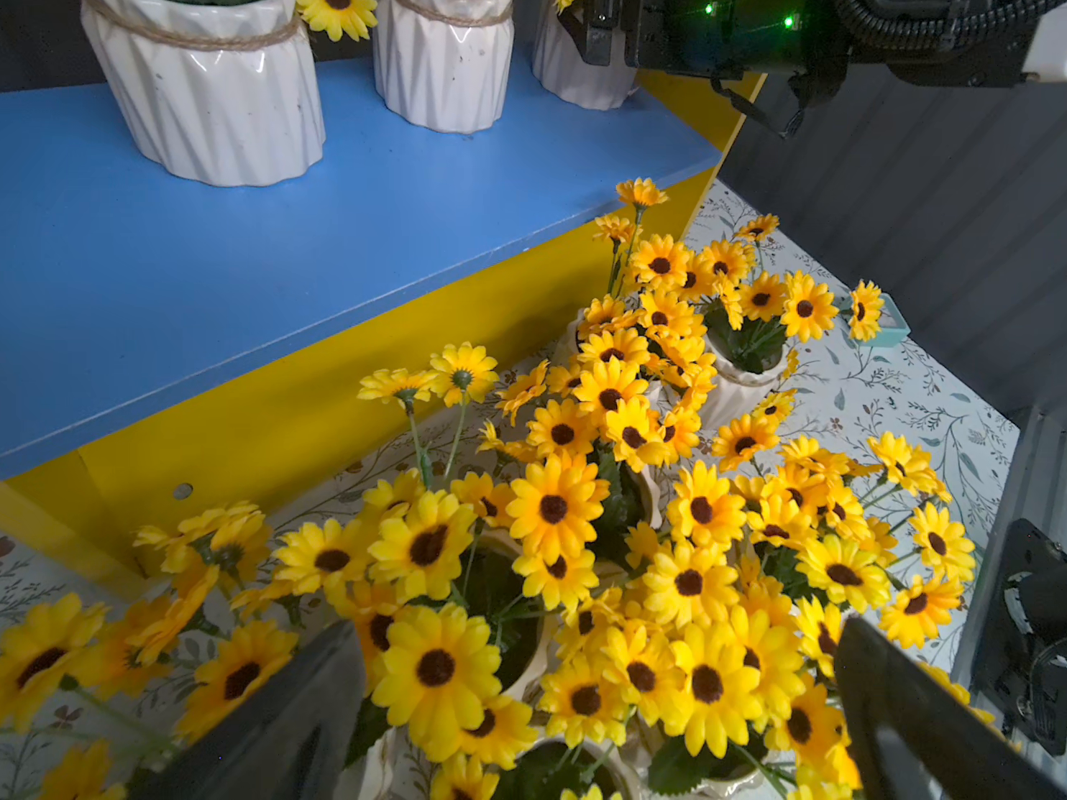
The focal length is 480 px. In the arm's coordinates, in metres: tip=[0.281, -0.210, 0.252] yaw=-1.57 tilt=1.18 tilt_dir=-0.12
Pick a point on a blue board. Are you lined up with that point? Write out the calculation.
Blue board: pixel (105, 286)
Going straight down, the gripper lands at: (523, 706)
Error right in the picture ~ -0.192 m
Error up in the picture ~ 0.136 m
Picture right, in the arm's axes = (cos(yaw), sin(yaw)) = (cos(-1.57), sin(-1.57)) = (0.001, -1.000)
Picture up, in the arm's axes = (-sin(yaw), cos(yaw)) = (1.000, 0.001)
Move = error right * picture right + error up * picture up = -0.192 * (0.001, -1.000) + 0.136 * (1.000, 0.001) = (0.136, 0.192) m
New position = tip + move = (0.281, -0.210) + (0.136, 0.192) = (0.417, -0.018) m
Distance to move = sqrt(0.136**2 + 0.192**2) = 0.235 m
Lined up (within 0.02 m)? 0.235 >= 0.02, so no
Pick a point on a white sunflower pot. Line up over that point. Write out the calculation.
White sunflower pot: pixel (216, 97)
Going straight down, the gripper lands at: (523, 706)
Error right in the picture ~ -0.170 m
Error up in the picture ~ 0.211 m
Picture right, in the arm's axes = (cos(yaw), sin(yaw)) = (cos(-1.57), sin(-1.57)) = (0.001, -1.000)
Picture up, in the arm's axes = (-sin(yaw), cos(yaw)) = (1.000, 0.001)
Move = error right * picture right + error up * picture up = -0.170 * (0.001, -1.000) + 0.211 * (1.000, 0.001) = (0.211, 0.170) m
New position = tip + move = (0.281, -0.210) + (0.211, 0.170) = (0.492, -0.040) m
Distance to move = sqrt(0.211**2 + 0.170**2) = 0.271 m
Lined up before the move (within 0.02 m)? 0.271 >= 0.02, so no
